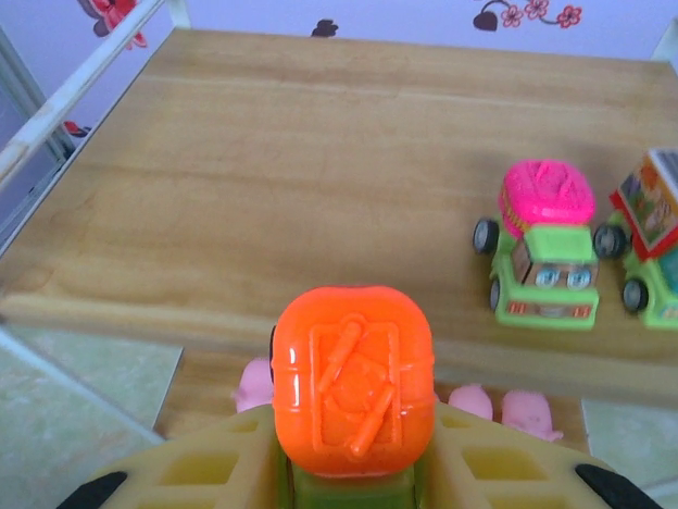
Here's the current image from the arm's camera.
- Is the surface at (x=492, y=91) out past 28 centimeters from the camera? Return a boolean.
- False
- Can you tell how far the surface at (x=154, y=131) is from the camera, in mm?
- 200 millimeters
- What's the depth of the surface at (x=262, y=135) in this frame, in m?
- 0.198 meters
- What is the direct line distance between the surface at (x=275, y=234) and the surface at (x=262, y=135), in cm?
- 6.1 centimeters
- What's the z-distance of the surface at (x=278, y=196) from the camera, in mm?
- 174 millimeters
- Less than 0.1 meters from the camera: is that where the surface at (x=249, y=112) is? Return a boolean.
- False
